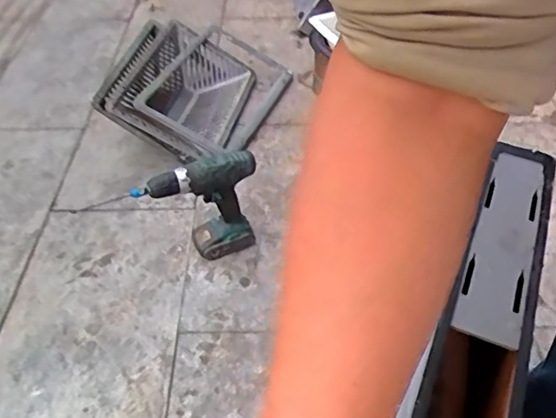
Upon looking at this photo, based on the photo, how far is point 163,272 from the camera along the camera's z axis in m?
1.069

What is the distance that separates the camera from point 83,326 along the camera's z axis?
101.1 cm

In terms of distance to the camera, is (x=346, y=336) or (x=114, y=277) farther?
(x=114, y=277)

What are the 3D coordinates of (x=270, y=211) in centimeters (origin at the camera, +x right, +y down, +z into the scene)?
(-1.6, 0.6, 116.3)

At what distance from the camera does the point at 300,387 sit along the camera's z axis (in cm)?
23.9

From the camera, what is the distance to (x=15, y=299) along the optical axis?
1073mm

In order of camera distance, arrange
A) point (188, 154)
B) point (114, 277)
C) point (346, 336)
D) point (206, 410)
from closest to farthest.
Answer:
point (346, 336)
point (206, 410)
point (114, 277)
point (188, 154)

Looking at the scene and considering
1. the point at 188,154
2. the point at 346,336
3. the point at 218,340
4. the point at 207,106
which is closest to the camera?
the point at 346,336

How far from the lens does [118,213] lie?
121.9 centimetres

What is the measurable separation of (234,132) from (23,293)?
611mm

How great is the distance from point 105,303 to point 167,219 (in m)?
0.236

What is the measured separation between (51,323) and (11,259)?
281 millimetres

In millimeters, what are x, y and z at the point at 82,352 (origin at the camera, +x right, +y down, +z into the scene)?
(-344, 252, 963)

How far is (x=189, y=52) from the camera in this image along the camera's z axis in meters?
1.586

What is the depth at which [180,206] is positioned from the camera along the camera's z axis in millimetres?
1205

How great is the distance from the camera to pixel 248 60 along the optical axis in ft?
5.368

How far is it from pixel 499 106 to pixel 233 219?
0.859 m

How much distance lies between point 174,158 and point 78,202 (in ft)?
0.836

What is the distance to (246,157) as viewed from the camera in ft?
3.199

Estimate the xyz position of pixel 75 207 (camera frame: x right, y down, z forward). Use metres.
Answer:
(-0.490, -0.003, 1.322)

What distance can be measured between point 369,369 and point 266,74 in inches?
56.50

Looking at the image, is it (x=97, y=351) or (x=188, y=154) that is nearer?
(x=97, y=351)

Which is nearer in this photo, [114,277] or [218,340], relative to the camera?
[218,340]
